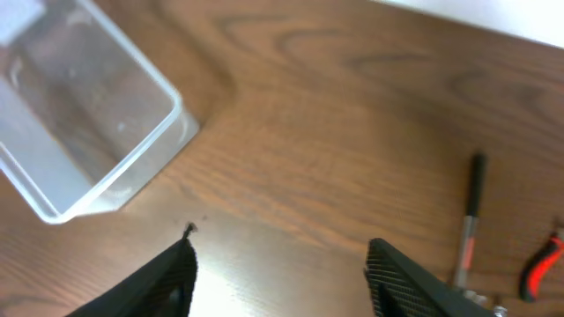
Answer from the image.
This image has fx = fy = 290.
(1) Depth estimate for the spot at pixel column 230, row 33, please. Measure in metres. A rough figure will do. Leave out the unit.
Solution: 0.41
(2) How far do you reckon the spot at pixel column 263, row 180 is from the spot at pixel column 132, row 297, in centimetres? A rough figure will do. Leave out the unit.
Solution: 31
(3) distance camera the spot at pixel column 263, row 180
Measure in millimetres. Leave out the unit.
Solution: 371
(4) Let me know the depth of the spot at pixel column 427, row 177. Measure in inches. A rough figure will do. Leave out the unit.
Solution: 14
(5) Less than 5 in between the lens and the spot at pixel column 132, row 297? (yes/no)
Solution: Yes
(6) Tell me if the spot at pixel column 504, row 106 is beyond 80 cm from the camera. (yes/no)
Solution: No
